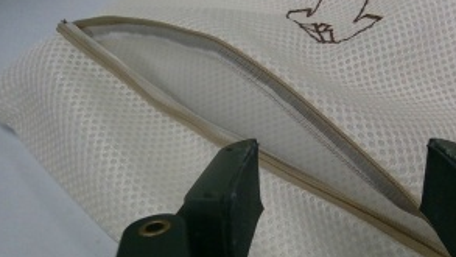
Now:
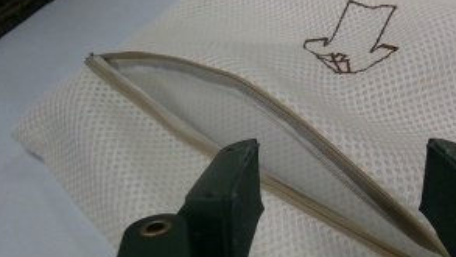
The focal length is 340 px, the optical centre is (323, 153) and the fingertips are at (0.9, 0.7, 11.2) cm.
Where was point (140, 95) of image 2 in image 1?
[117, 64]
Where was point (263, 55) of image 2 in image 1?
[244, 22]
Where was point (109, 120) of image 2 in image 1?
[84, 89]
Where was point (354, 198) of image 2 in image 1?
[344, 170]
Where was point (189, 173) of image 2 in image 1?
[169, 144]
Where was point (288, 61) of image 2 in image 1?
[270, 29]
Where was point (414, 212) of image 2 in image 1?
[405, 184]
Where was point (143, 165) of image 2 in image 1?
[121, 134]
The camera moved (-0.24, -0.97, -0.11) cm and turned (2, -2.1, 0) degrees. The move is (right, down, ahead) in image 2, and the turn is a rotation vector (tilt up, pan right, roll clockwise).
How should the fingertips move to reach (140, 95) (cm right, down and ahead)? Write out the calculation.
Same point in image 1: (117, 64)
Lens distortion: small
With the camera's turn undone = (117, 64) rotated by (-2, 2.1, 0) degrees = (135, 78)
Parallax in y = 78 - 95 = -17 px
Pixels from centre = 78 - 153 = -75 px
Depth = (focal length · move down - pixels from centre · move ahead) / parallax = (340 · (-0.97) - (-75) · (-0.11)) / (-17) = (-329.8 - 8.25) / (-17) = -338.05 / (-17) = 19.9 cm
Right of the camera = (x - centre x) · depth / focal length = (140 - 323) · 19.9 / 340 = -10.7 cm
Down from the camera = (y - centre y) · depth / focal length = (95 - 153) · 19.9 / 340 = -3.4 cm
From the fingertips = (right, down, depth) - fingertips = (-10.7, -3.4, 19.9) - (0.9, 0.7, 11.2) = (-11.6, -4.1, 8.7) cm
Between the fingers? no
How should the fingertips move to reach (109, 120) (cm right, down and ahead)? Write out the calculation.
Same point in image 1: (84, 89)
Lens distortion: small, but the point shifts too little to triangulate reliably
Depth by eye ≈ 18.3 cm
Right of the camera = (x - centre x) · depth / focal length = (109 - 323) · 18.3 / 340 = -11.5 cm
Down from the camera = (y - centre y) · depth / focal length = (120 - 153) · 18.3 / 340 = -1.8 cm
From the fingertips = (right, down, depth) - fingertips = (-11.5, -1.8, 18.3) - (0.9, 0.7, 11.2) = (-12.4, -2.5, 7.1) cm
Between the fingers? no
